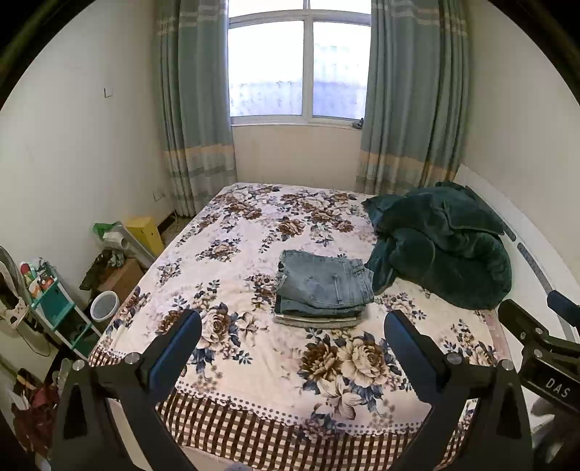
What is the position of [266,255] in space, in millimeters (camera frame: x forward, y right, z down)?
(1083, -122, 58)

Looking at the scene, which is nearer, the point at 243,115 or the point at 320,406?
the point at 320,406

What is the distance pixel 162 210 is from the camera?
2.05m

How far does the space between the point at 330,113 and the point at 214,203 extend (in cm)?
123.3

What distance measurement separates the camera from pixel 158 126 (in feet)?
5.54

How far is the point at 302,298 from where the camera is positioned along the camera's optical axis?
0.66 meters

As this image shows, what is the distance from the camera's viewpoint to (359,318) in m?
0.77

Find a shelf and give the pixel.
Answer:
(54, 304)

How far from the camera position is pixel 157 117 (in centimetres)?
163.0

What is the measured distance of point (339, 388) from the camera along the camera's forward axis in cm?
58.5

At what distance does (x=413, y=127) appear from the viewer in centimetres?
137.7

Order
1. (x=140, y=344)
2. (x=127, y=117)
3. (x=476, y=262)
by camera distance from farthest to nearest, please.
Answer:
(x=127, y=117) → (x=476, y=262) → (x=140, y=344)

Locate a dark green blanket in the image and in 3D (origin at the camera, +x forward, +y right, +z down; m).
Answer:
[442, 243], at (0.853, 0.692, -0.004)

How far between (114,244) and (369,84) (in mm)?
2201

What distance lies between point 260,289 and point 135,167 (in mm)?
1697

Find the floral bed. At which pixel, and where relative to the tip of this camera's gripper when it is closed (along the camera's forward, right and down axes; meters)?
(254, 232), offset (1.110, -0.209, -0.100)

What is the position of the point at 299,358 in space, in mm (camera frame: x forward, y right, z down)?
(673, 28, 379)

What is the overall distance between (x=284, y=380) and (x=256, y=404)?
118 mm

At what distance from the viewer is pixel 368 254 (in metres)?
1.10

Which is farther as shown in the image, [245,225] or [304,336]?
[245,225]

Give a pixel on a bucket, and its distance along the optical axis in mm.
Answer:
[104,306], 1061 mm
